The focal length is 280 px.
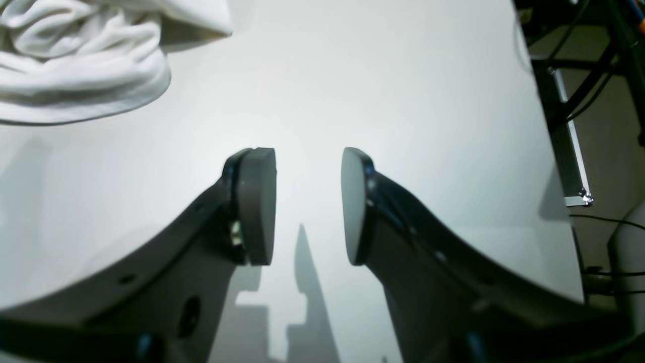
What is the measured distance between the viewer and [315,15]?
9.69 inches

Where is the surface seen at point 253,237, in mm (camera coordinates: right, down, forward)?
(-22, 18, 87)

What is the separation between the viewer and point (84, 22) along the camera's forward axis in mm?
173

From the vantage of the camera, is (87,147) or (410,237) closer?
(410,237)

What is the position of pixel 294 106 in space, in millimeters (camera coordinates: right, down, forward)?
(-23, -60, 221)

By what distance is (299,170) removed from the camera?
21.1cm

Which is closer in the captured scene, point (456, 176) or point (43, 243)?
point (43, 243)

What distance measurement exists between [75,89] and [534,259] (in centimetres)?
39.8

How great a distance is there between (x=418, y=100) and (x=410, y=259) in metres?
0.229

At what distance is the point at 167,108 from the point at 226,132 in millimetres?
42

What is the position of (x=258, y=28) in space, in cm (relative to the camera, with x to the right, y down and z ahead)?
(-5.3, -12.6, 22.6)

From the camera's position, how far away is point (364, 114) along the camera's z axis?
240mm

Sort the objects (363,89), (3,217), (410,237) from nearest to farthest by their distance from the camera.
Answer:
(410,237) < (3,217) < (363,89)

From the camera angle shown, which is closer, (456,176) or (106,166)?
(106,166)

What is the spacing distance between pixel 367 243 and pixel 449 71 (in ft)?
0.862

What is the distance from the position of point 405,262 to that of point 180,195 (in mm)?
160

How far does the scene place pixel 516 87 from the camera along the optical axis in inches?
12.39

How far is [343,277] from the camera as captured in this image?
0.205 metres

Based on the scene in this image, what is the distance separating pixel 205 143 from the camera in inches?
7.62

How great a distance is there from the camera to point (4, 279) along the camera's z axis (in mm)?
146

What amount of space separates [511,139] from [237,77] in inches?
11.10

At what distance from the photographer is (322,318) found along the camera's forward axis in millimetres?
194

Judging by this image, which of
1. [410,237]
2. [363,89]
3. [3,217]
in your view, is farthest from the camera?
[363,89]
